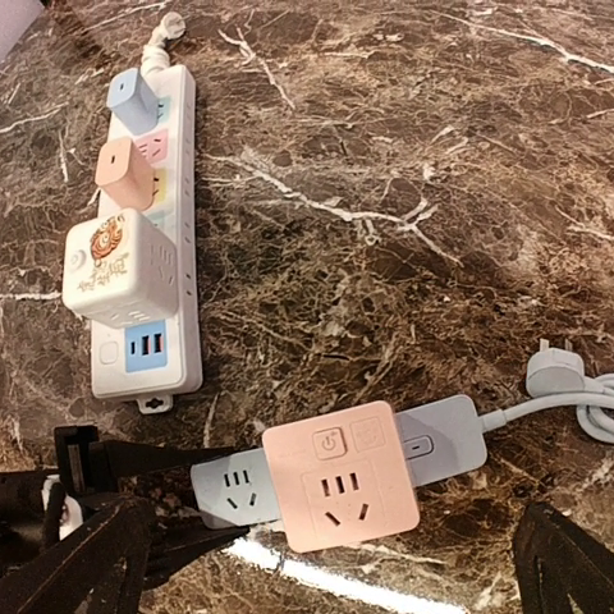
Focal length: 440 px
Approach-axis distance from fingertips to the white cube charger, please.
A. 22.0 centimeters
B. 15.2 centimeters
B
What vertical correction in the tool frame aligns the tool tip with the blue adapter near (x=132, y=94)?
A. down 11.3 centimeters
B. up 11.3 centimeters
B
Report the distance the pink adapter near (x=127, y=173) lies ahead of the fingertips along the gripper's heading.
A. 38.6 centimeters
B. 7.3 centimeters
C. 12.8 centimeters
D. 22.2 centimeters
D
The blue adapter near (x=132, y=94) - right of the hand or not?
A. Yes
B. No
B
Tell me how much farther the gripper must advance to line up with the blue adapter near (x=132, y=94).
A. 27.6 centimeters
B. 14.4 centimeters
A
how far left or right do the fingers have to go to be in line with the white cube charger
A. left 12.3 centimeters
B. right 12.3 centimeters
A
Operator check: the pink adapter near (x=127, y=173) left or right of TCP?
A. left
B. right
A
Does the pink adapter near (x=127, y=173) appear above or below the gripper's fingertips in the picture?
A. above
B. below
A
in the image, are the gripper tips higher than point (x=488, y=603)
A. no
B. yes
B
